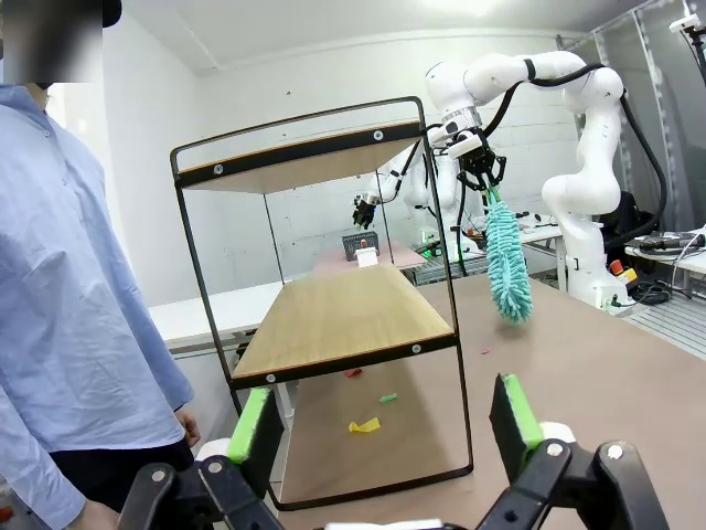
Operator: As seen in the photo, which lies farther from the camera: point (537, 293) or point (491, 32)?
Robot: The more distant is point (491, 32).
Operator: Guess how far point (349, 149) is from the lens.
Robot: Roughly 0.30 m.
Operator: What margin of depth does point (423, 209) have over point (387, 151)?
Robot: That's about 2.54 m.
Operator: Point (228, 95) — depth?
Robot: Approximately 3.42 m.
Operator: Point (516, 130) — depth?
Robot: It's about 3.64 m away.
